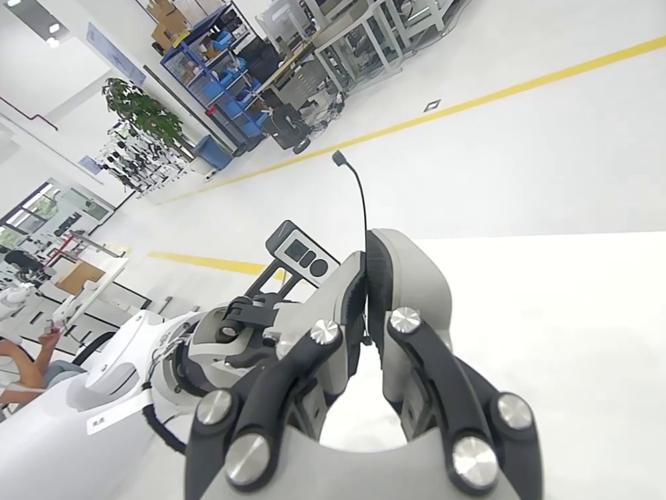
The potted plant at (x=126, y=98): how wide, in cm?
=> Approximately 55.4 cm.
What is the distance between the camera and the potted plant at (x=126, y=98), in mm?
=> Approximately 4474 mm.
